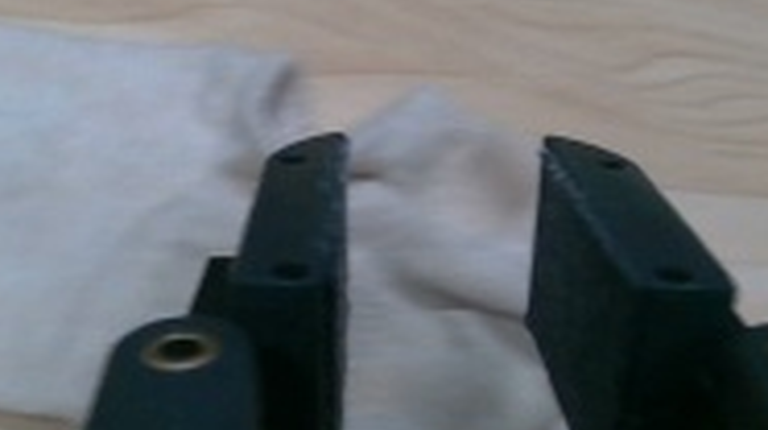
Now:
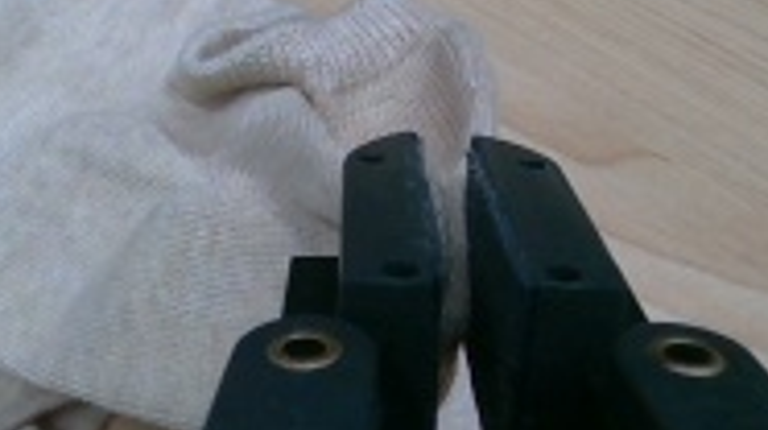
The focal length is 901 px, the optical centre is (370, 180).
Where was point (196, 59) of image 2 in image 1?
moved
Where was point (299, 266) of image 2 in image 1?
on the gripper
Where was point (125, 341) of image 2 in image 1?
out of view
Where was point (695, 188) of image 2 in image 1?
out of view
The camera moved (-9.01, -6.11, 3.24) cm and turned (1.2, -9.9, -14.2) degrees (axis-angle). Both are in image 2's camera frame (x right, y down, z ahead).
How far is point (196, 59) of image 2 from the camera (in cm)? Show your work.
Same point in image 1: it moved, so can't triangulate
Depth ≈ 12.3 cm
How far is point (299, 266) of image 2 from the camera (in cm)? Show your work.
Same point in image 1: it moves with the camera, so can't triangulate
Depth ≈ 8.8 cm
